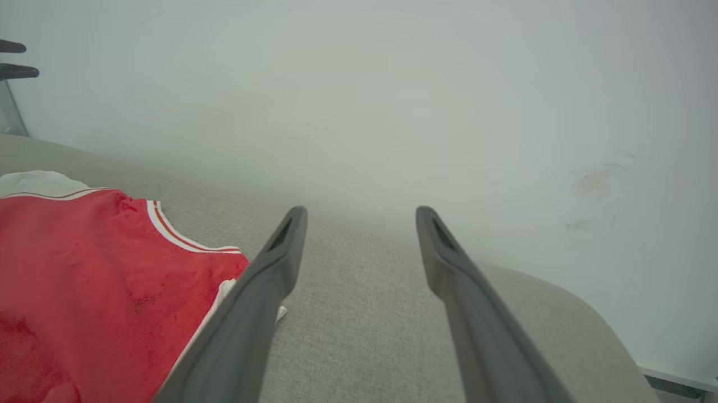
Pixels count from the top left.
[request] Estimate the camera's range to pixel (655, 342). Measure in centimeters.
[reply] around 59 cm
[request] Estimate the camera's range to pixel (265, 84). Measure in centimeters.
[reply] around 51 cm
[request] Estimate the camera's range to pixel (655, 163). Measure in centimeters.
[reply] around 43 cm
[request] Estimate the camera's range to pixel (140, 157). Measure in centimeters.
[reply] around 66 cm
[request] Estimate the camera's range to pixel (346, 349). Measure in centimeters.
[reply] around 23 cm
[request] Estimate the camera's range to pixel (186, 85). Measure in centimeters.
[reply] around 55 cm
